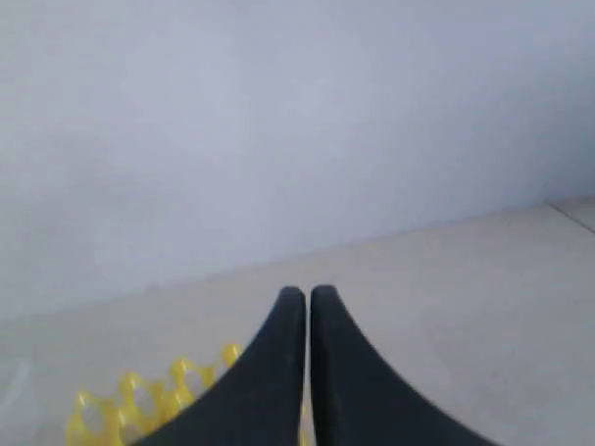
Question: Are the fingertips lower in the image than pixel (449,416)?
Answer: No

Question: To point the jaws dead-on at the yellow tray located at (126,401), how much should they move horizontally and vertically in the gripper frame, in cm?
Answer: Left 16.7 cm, down 26.7 cm

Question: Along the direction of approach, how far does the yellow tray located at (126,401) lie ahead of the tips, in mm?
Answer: 254 mm

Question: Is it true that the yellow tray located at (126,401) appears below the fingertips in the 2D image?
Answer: Yes

